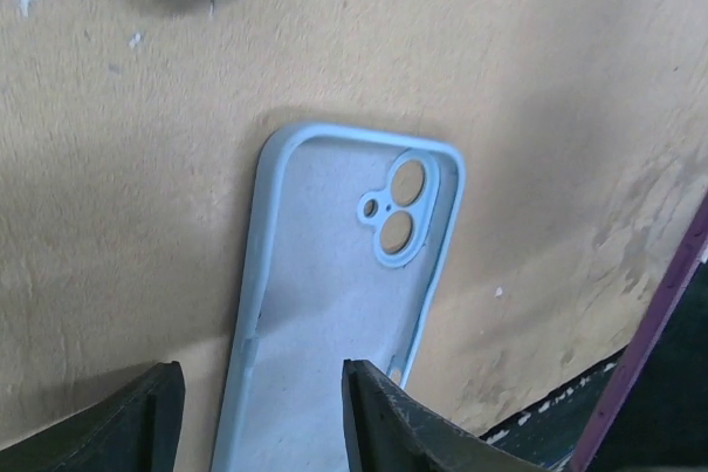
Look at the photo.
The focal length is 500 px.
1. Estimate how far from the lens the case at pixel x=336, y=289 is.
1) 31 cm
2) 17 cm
2
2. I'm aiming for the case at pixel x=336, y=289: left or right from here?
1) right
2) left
1
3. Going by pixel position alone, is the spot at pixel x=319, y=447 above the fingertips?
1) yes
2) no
2
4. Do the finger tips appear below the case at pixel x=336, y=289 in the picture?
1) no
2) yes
2
